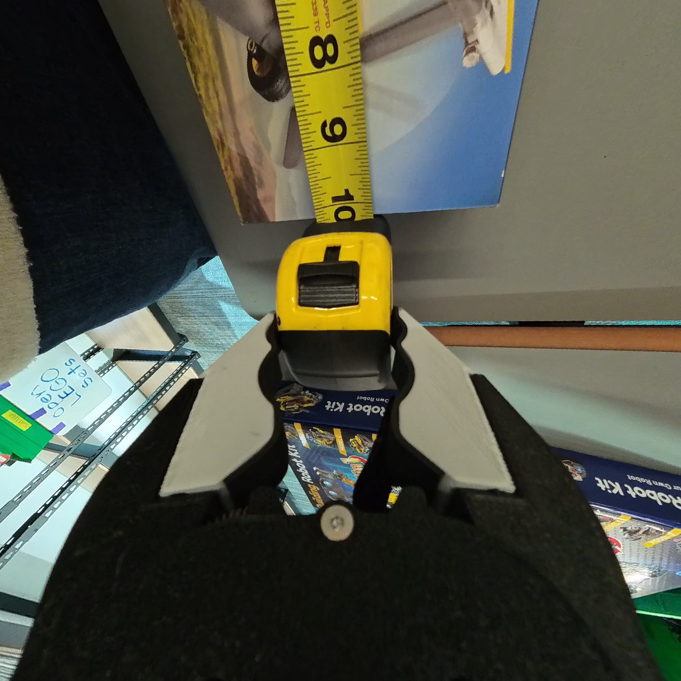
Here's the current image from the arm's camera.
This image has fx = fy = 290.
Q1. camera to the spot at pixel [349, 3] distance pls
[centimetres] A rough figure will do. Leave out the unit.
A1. 10

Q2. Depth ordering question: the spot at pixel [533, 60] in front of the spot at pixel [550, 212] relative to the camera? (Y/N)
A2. Y

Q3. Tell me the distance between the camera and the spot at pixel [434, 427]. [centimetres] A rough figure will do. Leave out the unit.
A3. 7

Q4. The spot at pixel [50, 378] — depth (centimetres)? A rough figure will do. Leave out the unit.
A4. 103

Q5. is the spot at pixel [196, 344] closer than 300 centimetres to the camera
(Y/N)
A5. Y

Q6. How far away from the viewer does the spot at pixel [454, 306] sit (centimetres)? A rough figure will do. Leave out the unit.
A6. 27

